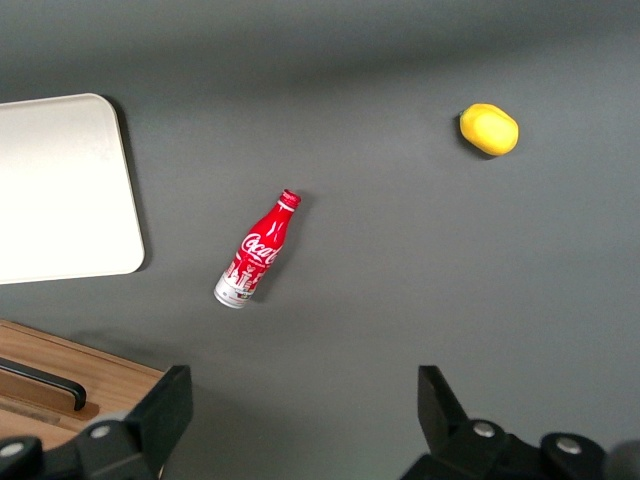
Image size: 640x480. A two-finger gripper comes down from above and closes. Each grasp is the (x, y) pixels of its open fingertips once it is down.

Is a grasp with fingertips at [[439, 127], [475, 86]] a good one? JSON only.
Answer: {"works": false, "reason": "misses"}

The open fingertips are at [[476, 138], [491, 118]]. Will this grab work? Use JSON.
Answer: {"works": false, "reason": "too_narrow"}

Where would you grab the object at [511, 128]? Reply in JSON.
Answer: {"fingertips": [[469, 152], [502, 107]]}

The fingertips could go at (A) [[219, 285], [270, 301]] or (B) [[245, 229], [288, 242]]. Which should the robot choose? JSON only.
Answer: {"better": "B", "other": "off_balance"}

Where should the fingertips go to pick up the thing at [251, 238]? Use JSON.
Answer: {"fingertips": [[240, 234], [282, 260]]}

